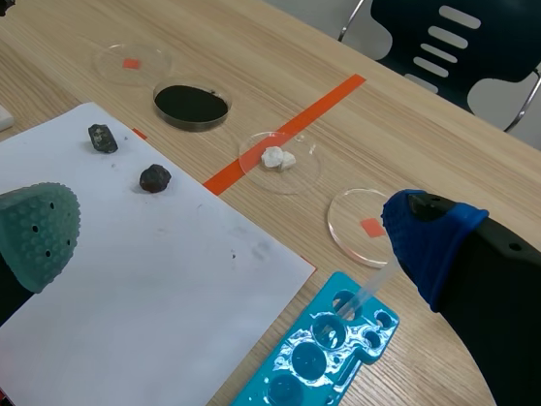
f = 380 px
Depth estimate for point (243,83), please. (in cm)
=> That's 47.7cm.
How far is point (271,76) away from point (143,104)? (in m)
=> It comes to 0.177m.
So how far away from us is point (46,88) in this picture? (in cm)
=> 39.9cm, roughly.
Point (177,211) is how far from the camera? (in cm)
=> It's roughly 33.6cm from the lens.
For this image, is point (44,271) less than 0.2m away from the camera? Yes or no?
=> Yes.
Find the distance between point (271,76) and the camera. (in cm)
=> Somewhere near 50.1cm.
